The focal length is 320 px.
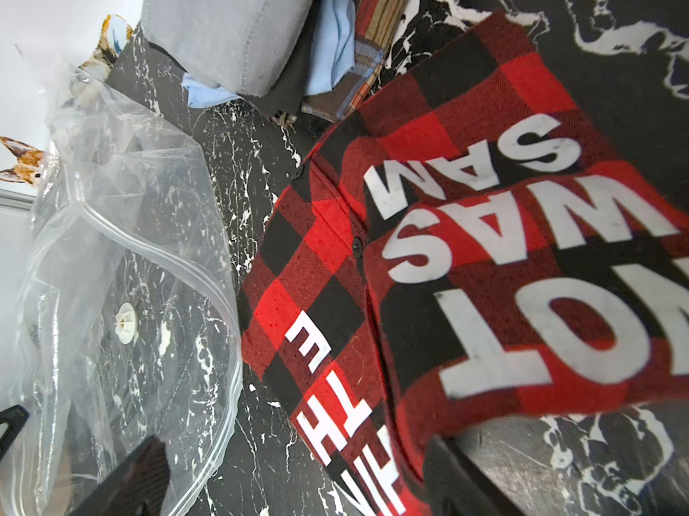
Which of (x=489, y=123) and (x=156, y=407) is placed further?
(x=156, y=407)

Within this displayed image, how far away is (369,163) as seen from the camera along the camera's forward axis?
0.594ft

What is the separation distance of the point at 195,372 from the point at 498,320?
0.333 metres

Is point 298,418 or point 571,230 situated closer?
point 571,230

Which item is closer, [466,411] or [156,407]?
[466,411]

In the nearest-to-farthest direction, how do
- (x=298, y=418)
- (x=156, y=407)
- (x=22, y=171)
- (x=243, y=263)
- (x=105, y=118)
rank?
1. (x=298, y=418)
2. (x=243, y=263)
3. (x=156, y=407)
4. (x=105, y=118)
5. (x=22, y=171)

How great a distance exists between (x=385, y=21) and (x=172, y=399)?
41.6cm

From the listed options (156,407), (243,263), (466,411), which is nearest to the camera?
(466,411)

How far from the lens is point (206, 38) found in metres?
0.202

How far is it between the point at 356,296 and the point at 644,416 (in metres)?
0.147

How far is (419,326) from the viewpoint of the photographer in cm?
11.9

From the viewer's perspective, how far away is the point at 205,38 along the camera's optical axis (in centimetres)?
20.2

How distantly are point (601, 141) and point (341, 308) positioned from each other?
0.153 metres

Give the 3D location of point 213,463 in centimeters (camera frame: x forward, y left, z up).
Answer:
(31.0, 13.5, -19.9)

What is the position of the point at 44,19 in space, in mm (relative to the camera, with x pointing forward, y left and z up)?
(466, 488, 363)

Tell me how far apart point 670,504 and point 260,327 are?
0.238 meters

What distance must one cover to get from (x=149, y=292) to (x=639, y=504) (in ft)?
1.563

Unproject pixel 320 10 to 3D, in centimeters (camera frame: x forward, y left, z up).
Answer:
(23.7, 1.9, 16.6)

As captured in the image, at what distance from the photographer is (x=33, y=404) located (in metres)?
0.261

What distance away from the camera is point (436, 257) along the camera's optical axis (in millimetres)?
134

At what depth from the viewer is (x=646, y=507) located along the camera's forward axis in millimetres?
170

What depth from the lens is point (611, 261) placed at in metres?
0.123

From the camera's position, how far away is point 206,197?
35.9 cm
